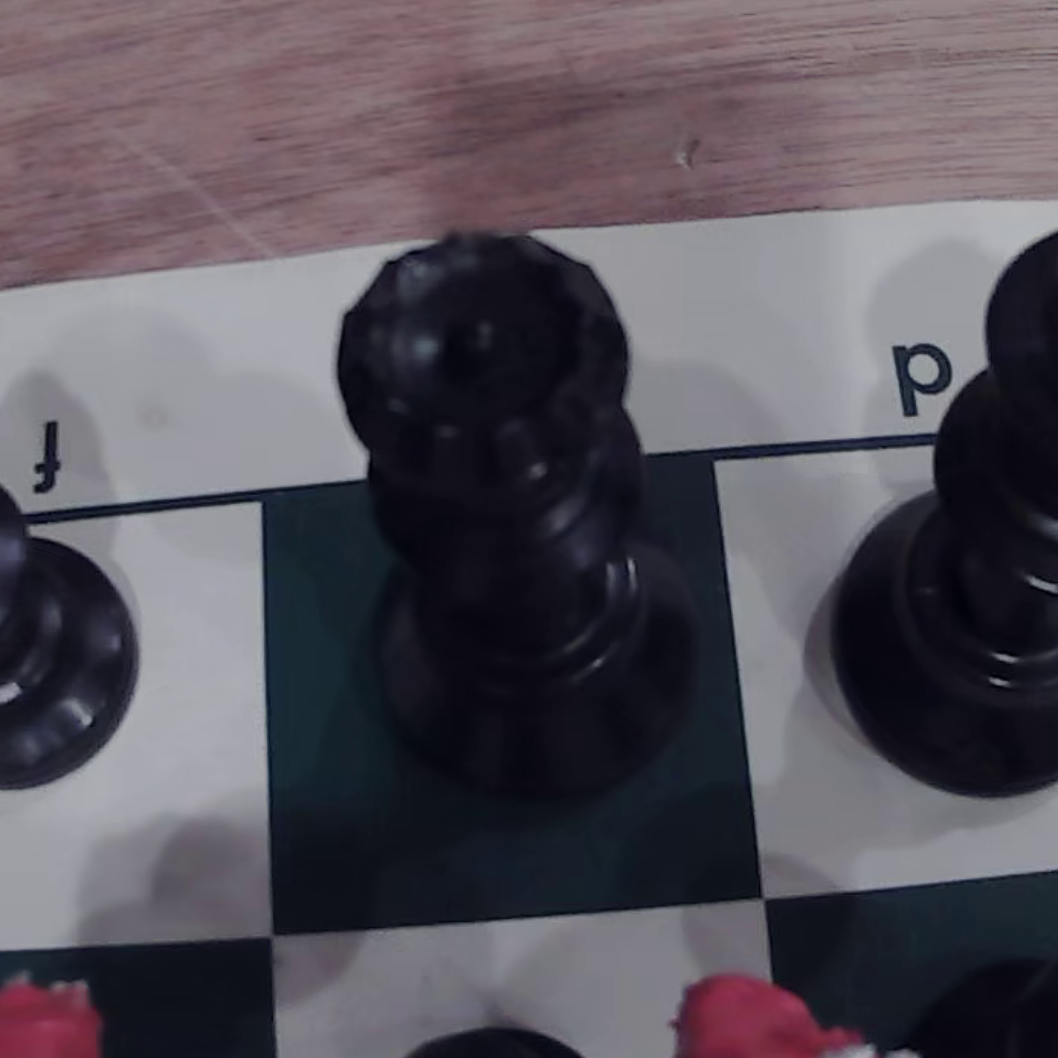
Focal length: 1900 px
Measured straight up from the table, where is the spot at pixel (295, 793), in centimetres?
Around 0.0 cm
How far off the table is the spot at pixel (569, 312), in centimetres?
Around 5.1 cm
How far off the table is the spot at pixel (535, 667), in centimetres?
Around 1.5 cm
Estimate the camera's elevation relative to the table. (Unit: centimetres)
Around 13.9 cm
